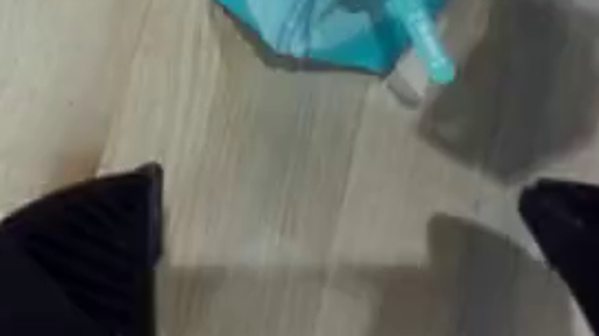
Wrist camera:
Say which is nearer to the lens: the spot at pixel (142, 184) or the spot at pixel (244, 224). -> The spot at pixel (142, 184)
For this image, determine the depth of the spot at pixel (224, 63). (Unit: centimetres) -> 31.2 cm
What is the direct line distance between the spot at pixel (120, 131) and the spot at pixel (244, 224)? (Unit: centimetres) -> 5.9 cm
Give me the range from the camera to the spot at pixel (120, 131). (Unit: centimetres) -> 30.2 cm
